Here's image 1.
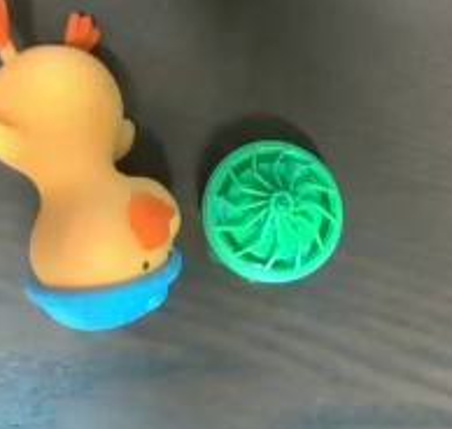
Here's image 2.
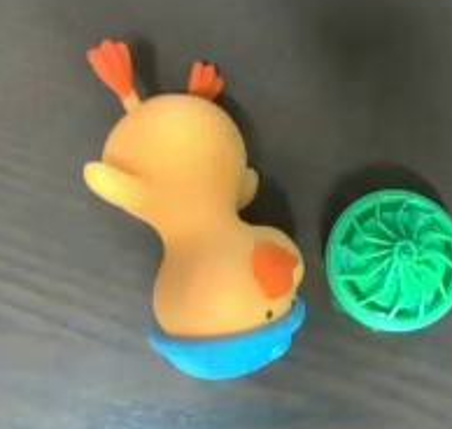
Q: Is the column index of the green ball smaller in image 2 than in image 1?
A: no
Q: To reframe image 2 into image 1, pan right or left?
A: right
